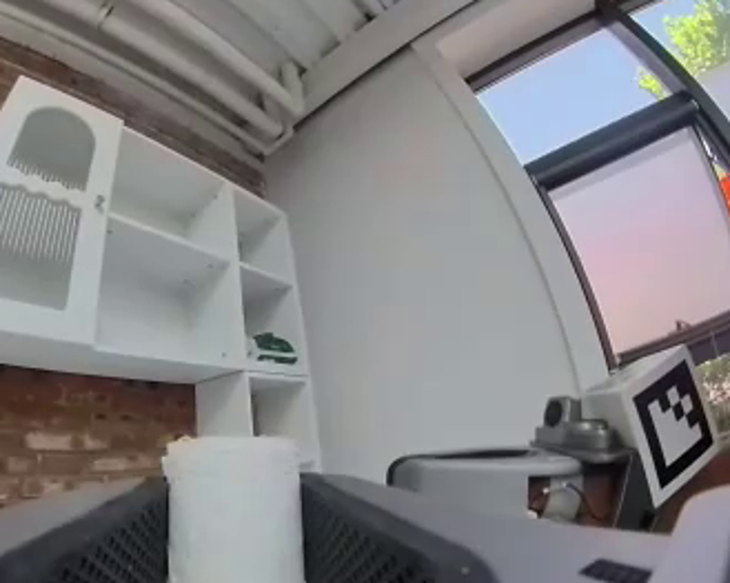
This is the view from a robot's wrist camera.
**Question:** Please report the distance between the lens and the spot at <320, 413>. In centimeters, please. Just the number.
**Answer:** 133.6

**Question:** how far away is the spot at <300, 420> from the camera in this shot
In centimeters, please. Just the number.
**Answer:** 105.7

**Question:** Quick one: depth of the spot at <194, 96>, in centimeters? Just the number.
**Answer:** 135.1

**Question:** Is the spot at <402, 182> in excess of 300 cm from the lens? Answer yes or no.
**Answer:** no

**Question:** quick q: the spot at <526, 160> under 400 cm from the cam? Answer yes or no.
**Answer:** yes

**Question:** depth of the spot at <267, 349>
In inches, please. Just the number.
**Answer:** 38.4

